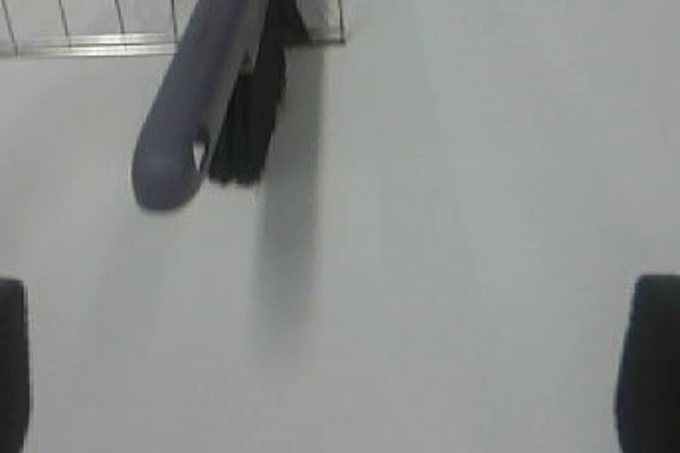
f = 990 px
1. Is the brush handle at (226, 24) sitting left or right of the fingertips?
left
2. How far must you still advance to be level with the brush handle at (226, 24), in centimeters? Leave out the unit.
36.9
